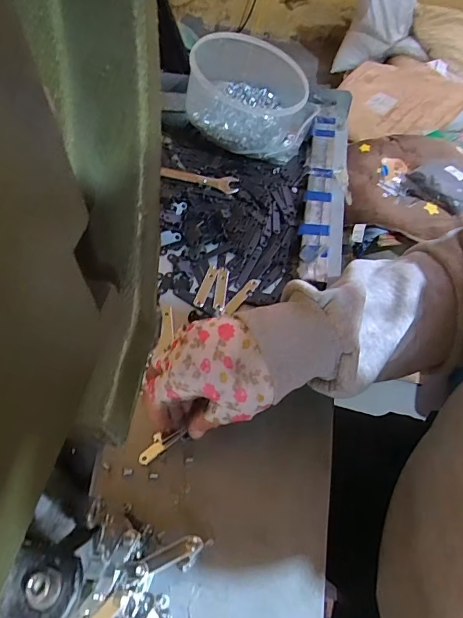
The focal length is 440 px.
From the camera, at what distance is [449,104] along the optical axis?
5.820ft

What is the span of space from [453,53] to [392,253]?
4.611ft

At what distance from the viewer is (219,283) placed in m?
0.45

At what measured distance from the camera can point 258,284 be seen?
0.45 meters

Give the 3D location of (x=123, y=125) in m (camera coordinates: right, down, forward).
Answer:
(-0.036, -0.061, 0.146)

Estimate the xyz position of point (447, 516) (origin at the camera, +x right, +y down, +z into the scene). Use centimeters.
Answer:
(14.4, 13.8, 28.9)

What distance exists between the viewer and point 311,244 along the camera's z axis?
456 mm

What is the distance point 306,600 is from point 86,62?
33.2 cm

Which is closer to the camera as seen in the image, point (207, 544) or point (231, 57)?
point (207, 544)

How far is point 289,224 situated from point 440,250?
0.18 m

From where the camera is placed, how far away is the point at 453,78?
5.927 feet

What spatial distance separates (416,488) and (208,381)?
19.6 cm

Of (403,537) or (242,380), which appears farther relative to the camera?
(403,537)

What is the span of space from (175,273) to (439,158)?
0.90 m

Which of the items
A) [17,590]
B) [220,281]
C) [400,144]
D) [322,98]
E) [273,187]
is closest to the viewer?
[17,590]

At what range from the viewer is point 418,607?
291mm

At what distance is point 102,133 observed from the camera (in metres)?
0.15

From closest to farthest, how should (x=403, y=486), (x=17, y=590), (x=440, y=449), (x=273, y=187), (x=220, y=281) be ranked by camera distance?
(x=17, y=590) < (x=440, y=449) < (x=403, y=486) < (x=220, y=281) < (x=273, y=187)

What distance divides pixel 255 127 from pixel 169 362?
14.65 inches

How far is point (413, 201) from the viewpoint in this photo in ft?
3.17

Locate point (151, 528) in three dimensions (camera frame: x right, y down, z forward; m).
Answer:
(-0.058, 0.157, 0.312)

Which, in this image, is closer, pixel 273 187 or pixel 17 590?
pixel 17 590

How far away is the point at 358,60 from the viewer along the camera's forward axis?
2.06m
